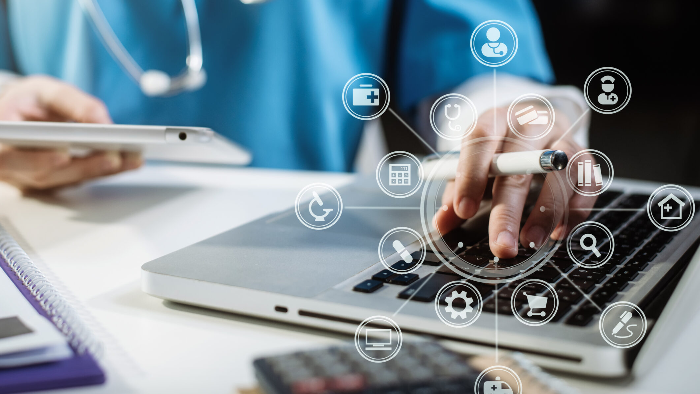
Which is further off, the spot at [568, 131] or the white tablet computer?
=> The white tablet computer.
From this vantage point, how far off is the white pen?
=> 609 millimeters.
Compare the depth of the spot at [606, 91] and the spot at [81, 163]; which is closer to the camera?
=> The spot at [606, 91].
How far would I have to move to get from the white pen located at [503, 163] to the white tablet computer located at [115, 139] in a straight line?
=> 316 millimeters.
